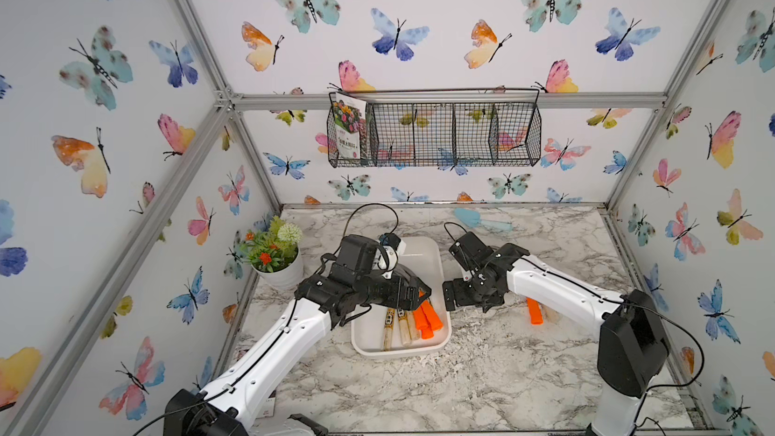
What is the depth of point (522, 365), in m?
0.89
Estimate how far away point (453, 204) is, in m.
1.28
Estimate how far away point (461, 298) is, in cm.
78.5
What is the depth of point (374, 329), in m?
0.93
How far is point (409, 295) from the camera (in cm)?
68.9
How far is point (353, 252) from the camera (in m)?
0.60
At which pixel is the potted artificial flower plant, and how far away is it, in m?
(274, 256), 0.916 m
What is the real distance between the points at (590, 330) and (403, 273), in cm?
61.0
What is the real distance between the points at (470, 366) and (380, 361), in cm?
22.7
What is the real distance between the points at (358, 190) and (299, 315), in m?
0.78
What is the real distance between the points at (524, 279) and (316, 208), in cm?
88.5
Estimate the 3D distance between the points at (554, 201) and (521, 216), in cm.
16.4
